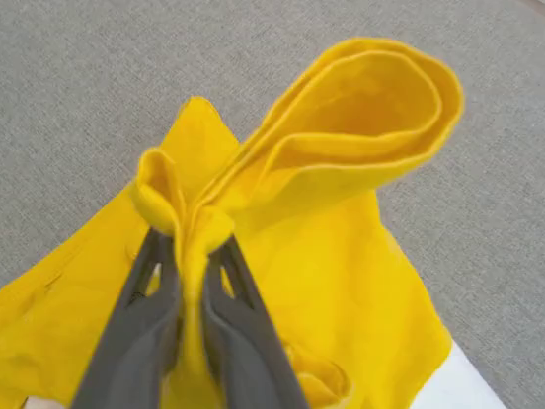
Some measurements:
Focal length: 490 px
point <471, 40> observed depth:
33.2 cm
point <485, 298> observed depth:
25.4 cm
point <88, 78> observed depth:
25.9 cm
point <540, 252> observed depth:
27.2 cm
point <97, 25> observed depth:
27.5 cm
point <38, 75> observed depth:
25.3 cm
